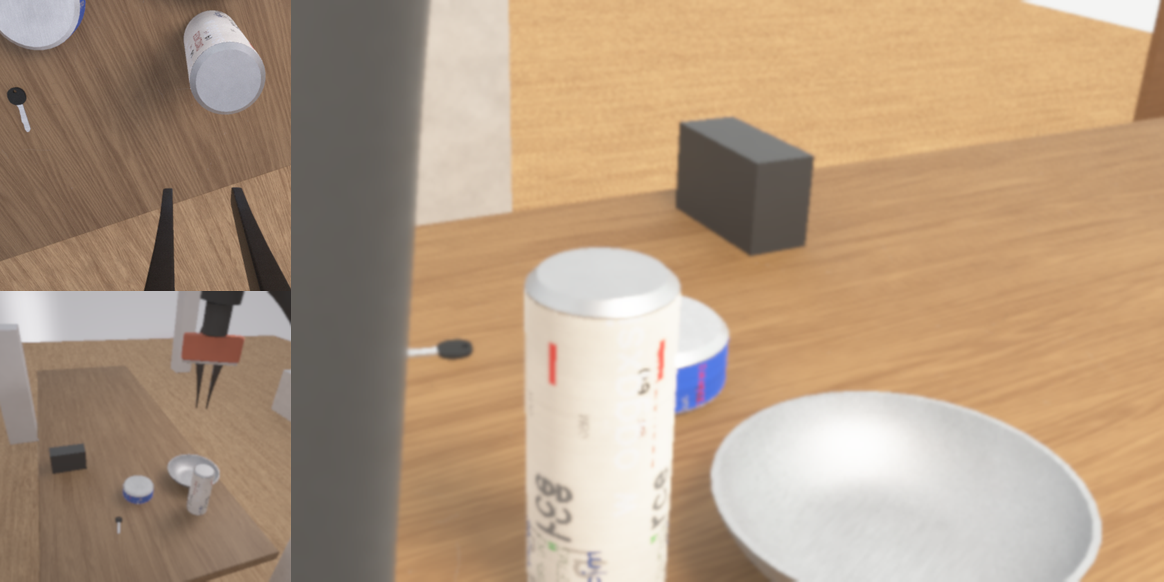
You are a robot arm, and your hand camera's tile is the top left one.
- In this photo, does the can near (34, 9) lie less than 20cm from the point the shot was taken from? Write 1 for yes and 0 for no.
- 0
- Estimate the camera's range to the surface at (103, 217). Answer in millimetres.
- Estimated at 504mm.
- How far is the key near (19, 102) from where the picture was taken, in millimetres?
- Estimated at 434mm.
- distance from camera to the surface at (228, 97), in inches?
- About 11.0in from the camera.
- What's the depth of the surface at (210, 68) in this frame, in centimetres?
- That's 27.2cm.
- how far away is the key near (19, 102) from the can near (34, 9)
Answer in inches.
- Somewhere around 4.4in.
